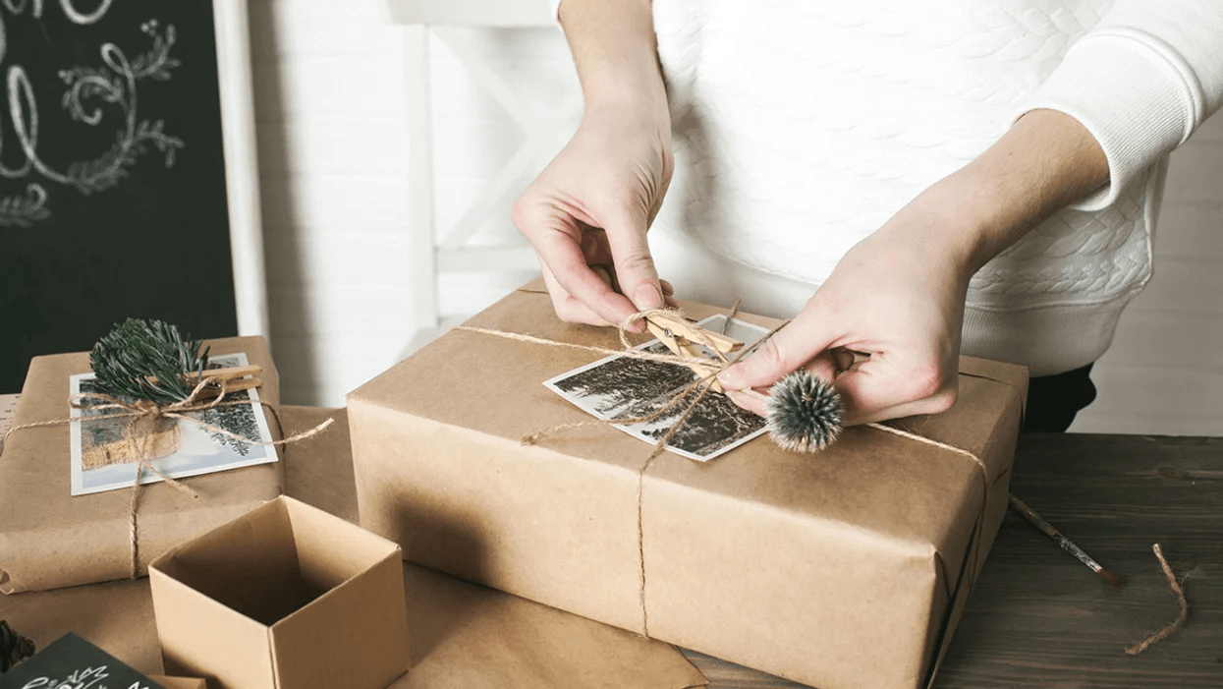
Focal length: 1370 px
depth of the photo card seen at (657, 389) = 818 millimeters
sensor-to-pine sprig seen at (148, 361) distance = 874 millimeters
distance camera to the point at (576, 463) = 749 millimeters
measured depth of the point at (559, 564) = 783 millimeters
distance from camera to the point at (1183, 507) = 892 millimeters
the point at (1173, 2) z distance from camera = 807 millimeters
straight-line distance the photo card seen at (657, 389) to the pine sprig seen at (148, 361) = 328 millimeters
